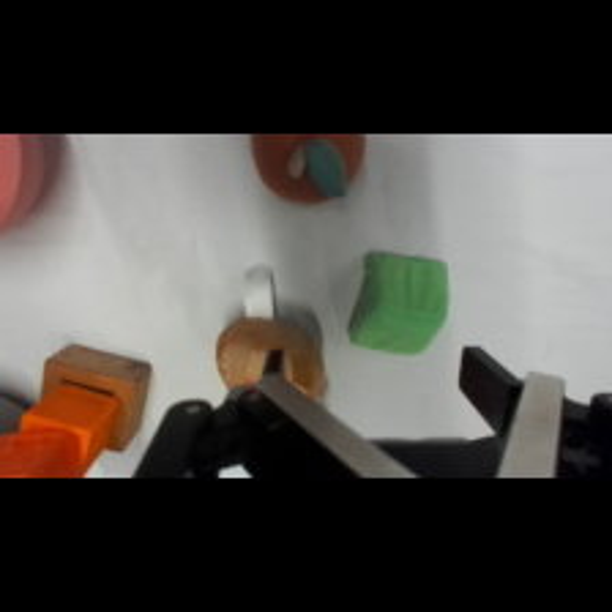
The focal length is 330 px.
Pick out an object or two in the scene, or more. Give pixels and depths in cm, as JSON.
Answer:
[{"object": "white table", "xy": [178, 260], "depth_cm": 32.4}]

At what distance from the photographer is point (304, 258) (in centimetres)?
32.7

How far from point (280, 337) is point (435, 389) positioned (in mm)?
199

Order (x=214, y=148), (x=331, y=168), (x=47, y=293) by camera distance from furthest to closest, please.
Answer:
1. (x=47, y=293)
2. (x=214, y=148)
3. (x=331, y=168)

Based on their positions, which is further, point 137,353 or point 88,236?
point 137,353

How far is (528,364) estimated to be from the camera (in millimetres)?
366

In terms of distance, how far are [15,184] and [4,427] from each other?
8.97 inches

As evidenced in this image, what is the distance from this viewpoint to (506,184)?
12.30 inches

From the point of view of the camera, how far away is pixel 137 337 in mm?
345

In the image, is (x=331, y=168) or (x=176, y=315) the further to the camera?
(x=176, y=315)

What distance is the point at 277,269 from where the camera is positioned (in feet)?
1.08

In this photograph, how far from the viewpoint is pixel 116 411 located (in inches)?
12.60

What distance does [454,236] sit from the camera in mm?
325

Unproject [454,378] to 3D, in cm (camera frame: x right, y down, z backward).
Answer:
(16.5, 7.6, -36.8)

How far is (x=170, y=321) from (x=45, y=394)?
0.443ft

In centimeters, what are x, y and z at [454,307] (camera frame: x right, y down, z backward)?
(15.4, -0.3, -34.5)

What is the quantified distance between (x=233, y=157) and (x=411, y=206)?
0.17m

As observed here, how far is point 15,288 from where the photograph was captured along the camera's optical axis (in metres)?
0.33
